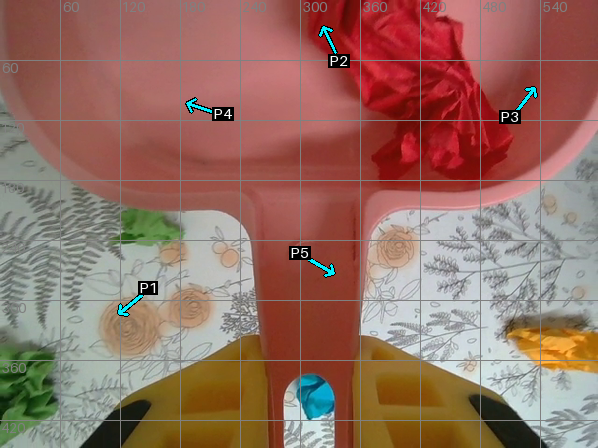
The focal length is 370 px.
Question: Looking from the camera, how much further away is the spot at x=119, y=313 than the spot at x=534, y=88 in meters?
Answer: 0.148

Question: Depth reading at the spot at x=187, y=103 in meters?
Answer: 0.109

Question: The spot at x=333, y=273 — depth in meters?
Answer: 0.076

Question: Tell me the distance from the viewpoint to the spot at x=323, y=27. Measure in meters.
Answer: 0.102

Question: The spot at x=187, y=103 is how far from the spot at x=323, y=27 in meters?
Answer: 0.045

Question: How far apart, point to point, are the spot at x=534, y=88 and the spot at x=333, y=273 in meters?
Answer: 0.074

